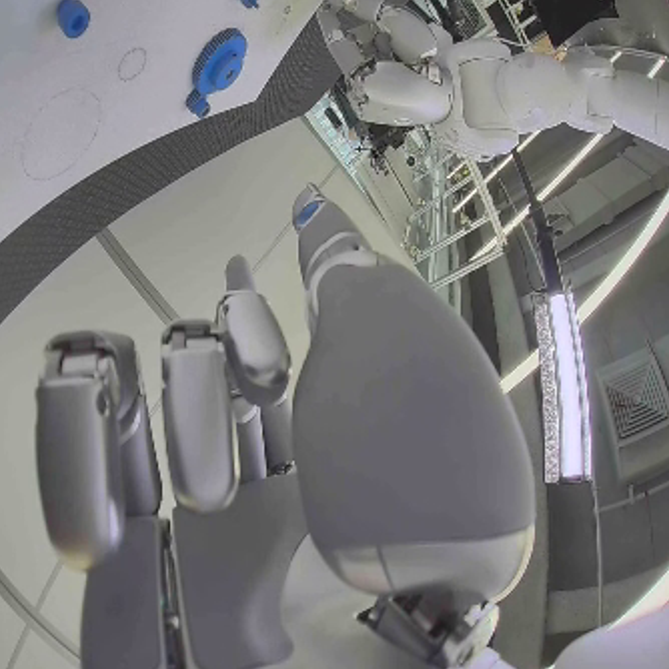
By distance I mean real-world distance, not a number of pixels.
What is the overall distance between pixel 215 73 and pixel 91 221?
0.192 metres

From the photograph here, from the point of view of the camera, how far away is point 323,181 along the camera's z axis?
1.374 metres

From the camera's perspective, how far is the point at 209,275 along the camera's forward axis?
106.4 cm

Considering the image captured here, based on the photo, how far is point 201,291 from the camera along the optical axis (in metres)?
1.041

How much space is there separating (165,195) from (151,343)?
0.463 metres

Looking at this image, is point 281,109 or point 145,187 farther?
point 281,109

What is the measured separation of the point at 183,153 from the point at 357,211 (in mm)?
1280

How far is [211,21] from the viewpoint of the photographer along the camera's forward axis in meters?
0.146

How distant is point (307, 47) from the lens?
33.5 centimetres

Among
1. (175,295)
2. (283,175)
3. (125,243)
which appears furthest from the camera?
(283,175)

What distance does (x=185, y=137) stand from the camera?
279 mm

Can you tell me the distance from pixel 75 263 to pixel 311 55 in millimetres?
908

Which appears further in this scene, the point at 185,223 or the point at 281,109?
the point at 185,223

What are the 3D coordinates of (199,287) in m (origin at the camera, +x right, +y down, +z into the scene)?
(-0.562, -0.153, 1.032)

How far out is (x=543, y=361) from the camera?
1.813 feet

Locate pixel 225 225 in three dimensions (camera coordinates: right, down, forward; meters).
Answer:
(-0.475, -0.381, 1.083)

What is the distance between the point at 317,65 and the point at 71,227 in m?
0.493

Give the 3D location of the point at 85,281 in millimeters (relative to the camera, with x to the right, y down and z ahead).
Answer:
(-853, -134, 676)

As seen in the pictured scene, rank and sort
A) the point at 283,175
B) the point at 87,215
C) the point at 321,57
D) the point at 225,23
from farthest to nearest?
the point at 283,175, the point at 321,57, the point at 87,215, the point at 225,23

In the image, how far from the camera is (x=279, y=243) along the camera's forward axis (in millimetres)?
1331

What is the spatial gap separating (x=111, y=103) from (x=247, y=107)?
28.5cm

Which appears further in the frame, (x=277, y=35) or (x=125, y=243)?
(x=125, y=243)

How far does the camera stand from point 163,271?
902 mm
